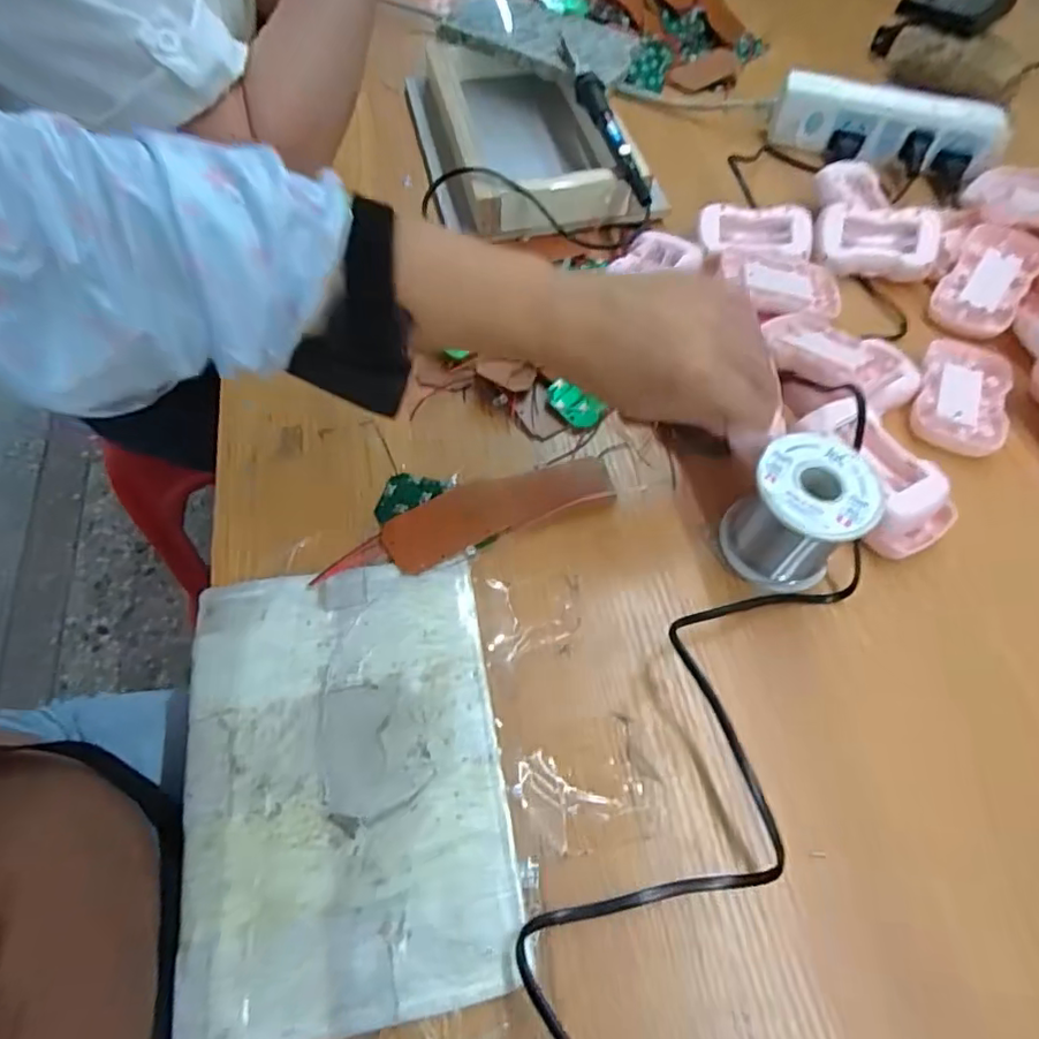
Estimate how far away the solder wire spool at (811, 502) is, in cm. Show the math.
Edge pixels: (846, 444), (757, 587)
Actual size ≈ 9.1 cm
Size in the image = √((846 − 757)² + (587 − 444)²) = 168 px
Focal length ≈ 650 px
Distance = focal length × actual size / size in the image = 650 × 9.1 / 168 = 35.2 cm
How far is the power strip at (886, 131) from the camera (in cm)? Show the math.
Edge pixels: (772, 106), (1006, 148)
Actual size ≈ 20.7 cm
Size in the image = √((1006 − 772)² + (148 − 106)²) = 238 px
Distance = focal length × actual size / size in the image = 650 × 20.7 / 238 = 56.5 cm
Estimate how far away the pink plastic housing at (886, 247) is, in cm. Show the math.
Edge pixels: (814, 239), (941, 246)
Actual size ≈ 9.6 cm
Size in the image = √((941 − 814)² + (246 − 239)²) = 127 px
Distance = focal length × actual size / size in the image = 650 × 9.6 / 127 = 49.1 cm
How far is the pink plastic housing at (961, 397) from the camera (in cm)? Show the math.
Edge pixels: (961, 340), (961, 456)
Actual size ≈ 7.7 cm
Size in the image = 456 − 340 = 116 px
Distance = focal length × actual size / size in the image = 650 × 7.7 / 116 = 43.1 cm
